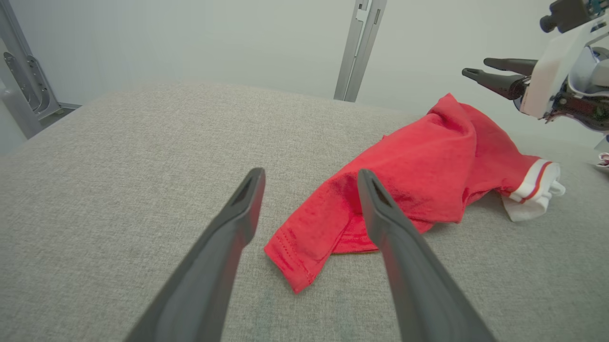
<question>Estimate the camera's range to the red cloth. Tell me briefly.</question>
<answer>Roughly 0.201 m.</answer>
